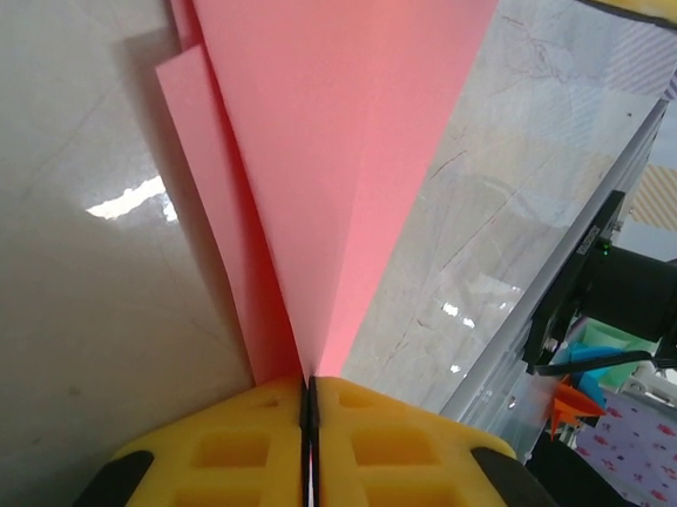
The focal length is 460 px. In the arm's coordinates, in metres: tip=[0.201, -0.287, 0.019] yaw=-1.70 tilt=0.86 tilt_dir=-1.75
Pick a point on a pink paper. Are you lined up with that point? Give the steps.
Pink paper: pixel (336, 120)
Going straight down, the gripper lands at: (289, 388)
Gap right in the image: about 0.012 m
Gap up in the image: about 0.054 m
Image right, in the arm's axes = (cos(yaw), sin(yaw)) = (cos(-1.70), sin(-1.70)) = (-0.129, -0.992)
Image up, in the arm's axes = (-sin(yaw), cos(yaw)) = (0.992, -0.129)
Move = gap right * image right + gap up * image up = 0.012 * (-0.129, -0.992) + 0.054 * (0.992, -0.129) = (0.052, -0.019) m
Target = tip + move = (0.201, -0.287) + (0.052, -0.019) = (0.253, -0.306) m
Distance to move = sqrt(0.052^2 + (-0.019)^2) = 0.055 m
Lined up (within 0.02 m)? 0.055 >= 0.02, so no
